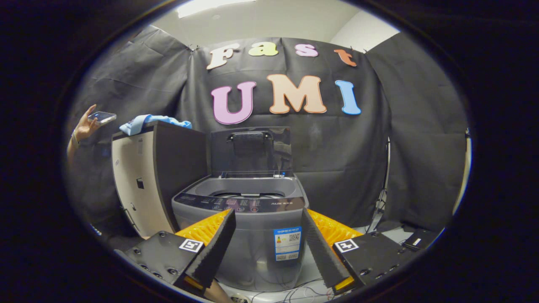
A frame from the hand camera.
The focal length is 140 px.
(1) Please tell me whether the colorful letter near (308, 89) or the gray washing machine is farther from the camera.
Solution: The colorful letter.
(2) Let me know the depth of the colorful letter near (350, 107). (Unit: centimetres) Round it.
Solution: 71 centimetres.
